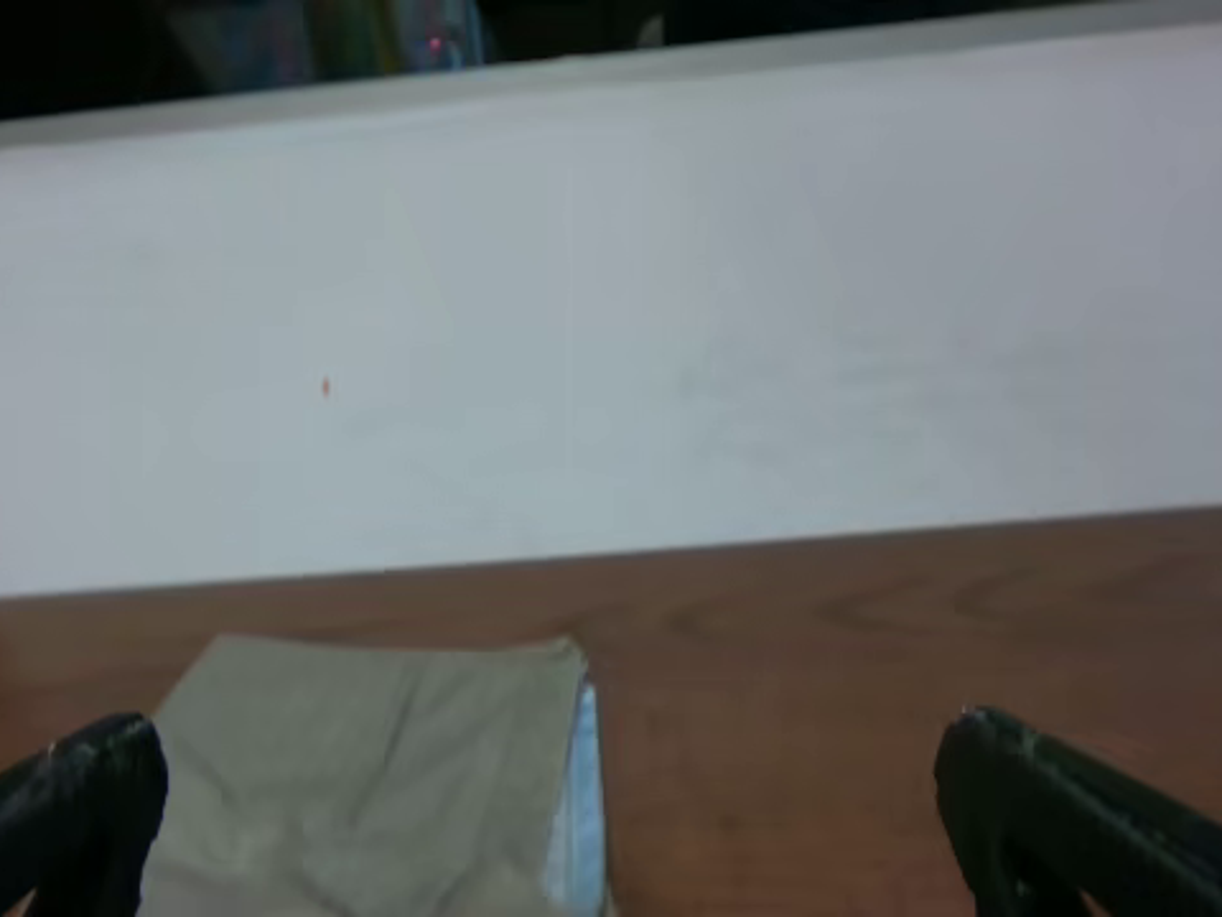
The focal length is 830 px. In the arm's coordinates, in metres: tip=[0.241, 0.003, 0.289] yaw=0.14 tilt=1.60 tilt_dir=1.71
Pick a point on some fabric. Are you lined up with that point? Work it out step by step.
Fabric: pixel (362, 760)
Spot straight below the gripper: below the image
Error right in the image ~ -0.129 m
Error up in the image ~ 0.287 m
Image right, in the arm's axes = (cos(yaw), sin(yaw)) = (cos(0.14), sin(0.14)) = (0.990, 0.140)
Image up, in the arm's axes = (-sin(yaw), cos(yaw)) = (-0.140, 0.990)
Move = error right * image right + error up * image up = -0.129 * (0.990, 0.140) + 0.287 * (-0.140, 0.990) = (-0.168, 0.266) m
New position = tip + move = (0.241, 0.003) + (-0.168, 0.266) = (0.073, 0.269) m
Distance to move = sqrt((-0.168)**2 + 0.266**2) = 0.315 m
Lined up (within 0.02 m)? 0.315 >= 0.02, so no
